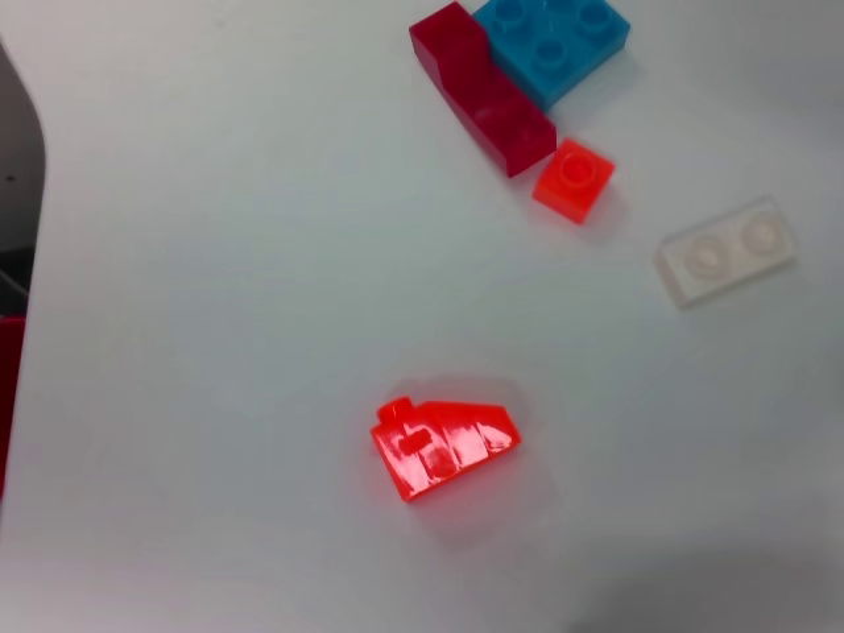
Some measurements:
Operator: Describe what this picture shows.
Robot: Several plastic toy building bricks, in blue, dark red, bright red and a clear or whitish colour, lie scattered on a pale, smooth surface.
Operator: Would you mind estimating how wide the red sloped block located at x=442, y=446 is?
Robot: Approximately 20mm.
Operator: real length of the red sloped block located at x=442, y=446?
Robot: 30mm end to end.
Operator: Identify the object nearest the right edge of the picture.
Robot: It is a clear or whitish toy building brick with two round studs on top.
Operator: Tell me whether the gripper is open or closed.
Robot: I can't tell, because the gripper's jaws aren't clearly visible in this picture.
